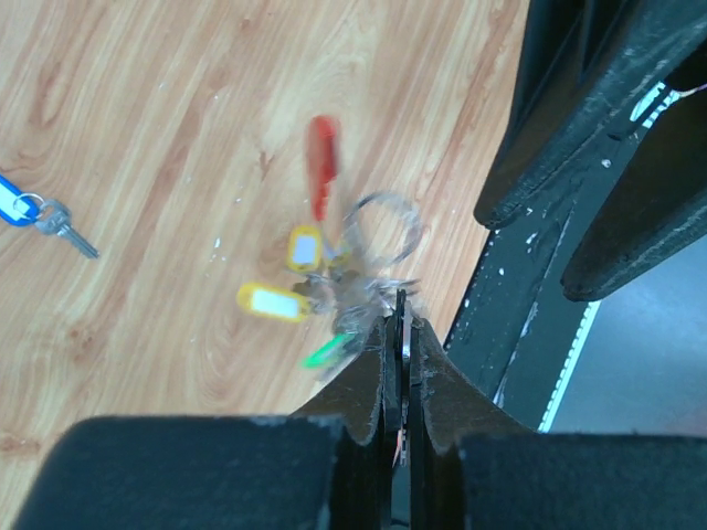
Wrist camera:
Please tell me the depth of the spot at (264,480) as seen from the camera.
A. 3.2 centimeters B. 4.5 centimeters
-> A.
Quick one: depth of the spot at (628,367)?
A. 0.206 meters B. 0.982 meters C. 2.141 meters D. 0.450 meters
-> D.
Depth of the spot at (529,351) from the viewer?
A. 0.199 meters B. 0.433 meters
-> B.
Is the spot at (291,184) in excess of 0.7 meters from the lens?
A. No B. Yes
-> A.
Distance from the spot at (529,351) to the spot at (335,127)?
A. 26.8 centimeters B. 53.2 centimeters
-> A.
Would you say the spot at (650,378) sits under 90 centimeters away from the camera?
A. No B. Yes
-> B.
